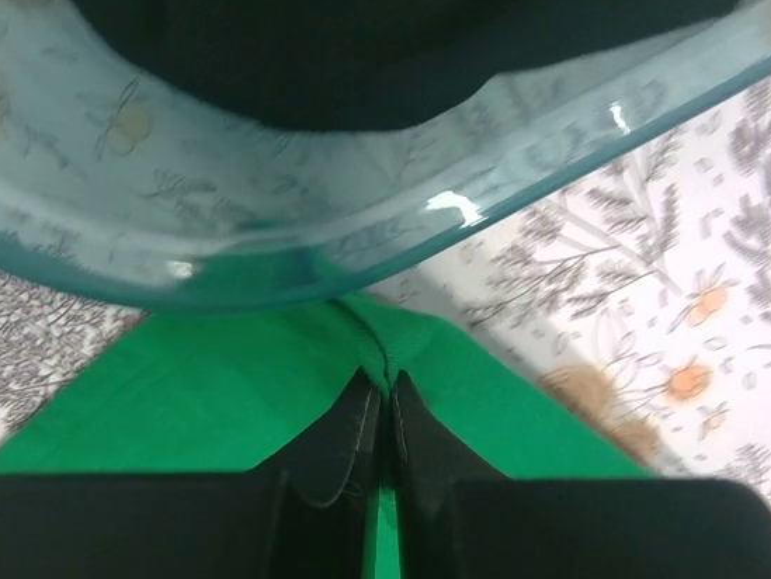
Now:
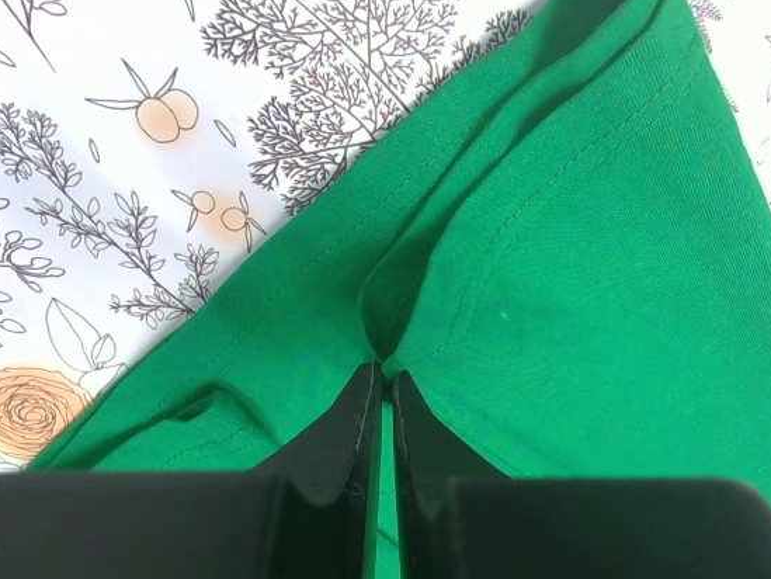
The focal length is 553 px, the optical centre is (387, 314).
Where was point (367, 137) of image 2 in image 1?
[61, 377]
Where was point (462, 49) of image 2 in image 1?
[121, 318]
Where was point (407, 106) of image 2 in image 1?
[89, 356]
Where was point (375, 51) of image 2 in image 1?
[53, 323]
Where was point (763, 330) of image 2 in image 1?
hidden
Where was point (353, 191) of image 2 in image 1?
[55, 416]
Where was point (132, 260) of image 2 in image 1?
out of view
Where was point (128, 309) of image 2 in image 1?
out of view
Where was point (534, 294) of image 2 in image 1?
hidden
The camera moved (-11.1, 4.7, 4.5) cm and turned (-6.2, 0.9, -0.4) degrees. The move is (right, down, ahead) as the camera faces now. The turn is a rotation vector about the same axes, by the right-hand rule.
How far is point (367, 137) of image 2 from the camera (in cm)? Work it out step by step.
Same point in image 1: (61, 377)
Lens distortion: small
Corrected for the turn = (61, 377) rotated by (6.2, -0.9, 0.4) degrees = (51, 315)
Disparity in x = 51 - 367 = -316 px
Pixels from centre = 51 - 387 = -336 px
Depth = (focal length * move right - pixels from centre * move ahead) / disparity = (553 * (-11.1) - (-336) * 4.5) / (-316) = (-6138.3 - (-1512)) / (-316) = -4626.3 / (-316) = 14.6 cm
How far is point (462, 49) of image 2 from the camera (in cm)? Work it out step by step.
Same point in image 1: (121, 318)
Lens distortion: small
Corrected for the turn = (121, 318) rotated by (6.2, -0.9, 0.4) degrees = (109, 256)
Disparity in x = 109 - 462 = -353 px
Pixels from centre = 109 - 387 = -278 px
Depth = (focal length * move right - pixels from centre * move ahead) / disparity = (553 * (-11.1) - (-278) * 4.5) / (-353) = (-6138.3 - (-1251)) / (-353) = -4887.3 / (-353) = 13.8 cm
